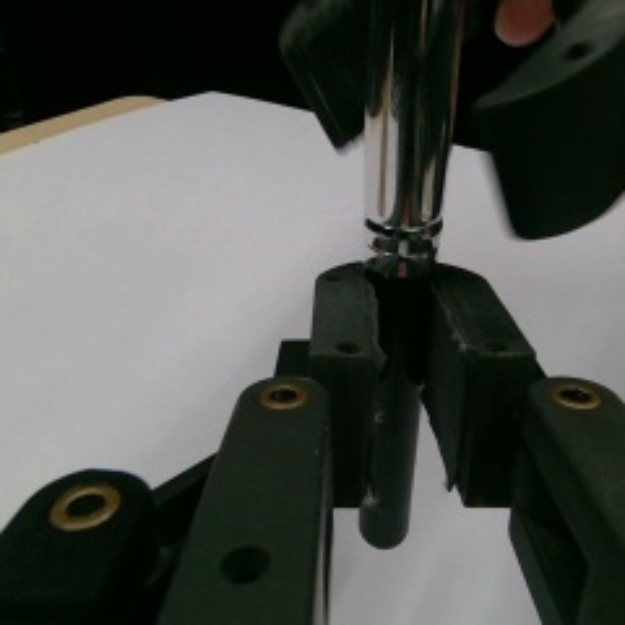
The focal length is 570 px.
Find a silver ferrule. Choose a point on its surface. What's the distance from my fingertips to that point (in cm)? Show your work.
Where the fingertips would meet: at (409, 322), depth ≈ 11.2 cm
Silver ferrule: at (410, 230), depth ≈ 9.1 cm
Forward = object depth - fingertip depth = 9.1 - 11.2 = -2.1 cm
Right of the fingertips ≈ -0.2 cm
Down from the fingertips ≈ -1.5 cm
Distance = √(forward² + right² + down²) = √((-2.1)² + (-0.2)² + (-1.5)²) = 2.6 cm
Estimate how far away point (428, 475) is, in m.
0.195
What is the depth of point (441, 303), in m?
0.092
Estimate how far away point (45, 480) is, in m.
0.181
